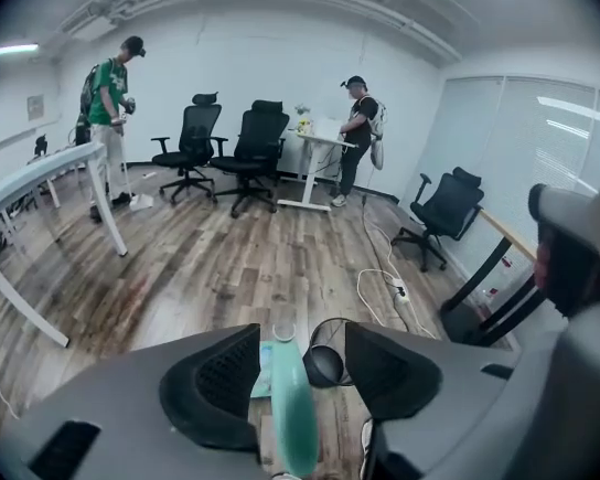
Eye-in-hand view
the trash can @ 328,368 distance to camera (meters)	0.6
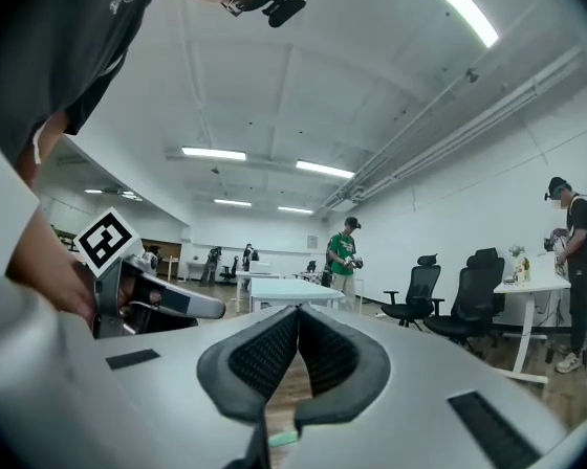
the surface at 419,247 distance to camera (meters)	2.6
